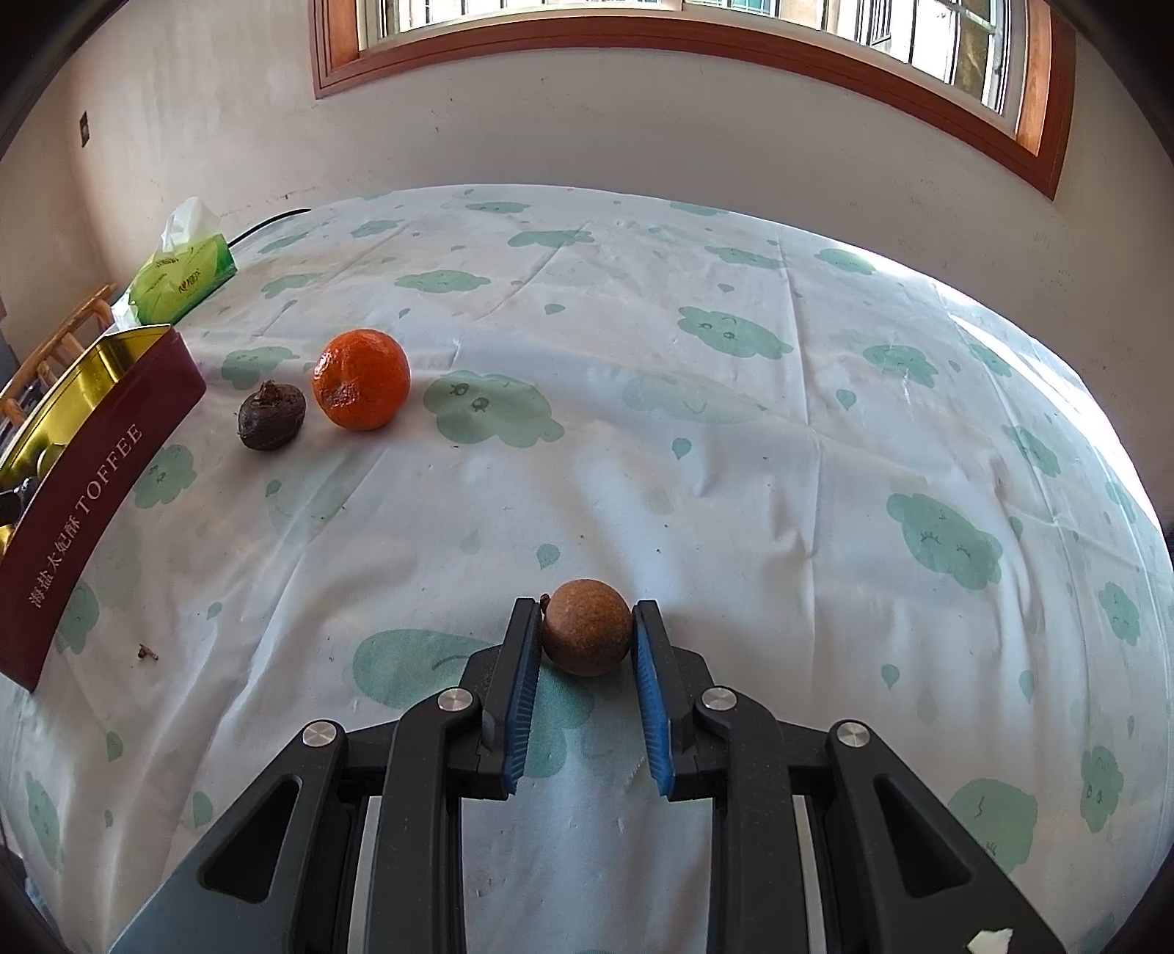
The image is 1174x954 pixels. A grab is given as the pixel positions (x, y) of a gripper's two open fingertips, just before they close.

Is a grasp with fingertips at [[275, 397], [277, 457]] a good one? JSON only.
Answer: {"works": true}

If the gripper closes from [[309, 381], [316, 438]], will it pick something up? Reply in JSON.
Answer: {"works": false, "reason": "slips"}

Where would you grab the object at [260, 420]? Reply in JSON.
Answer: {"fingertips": [[227, 482], [318, 373]]}

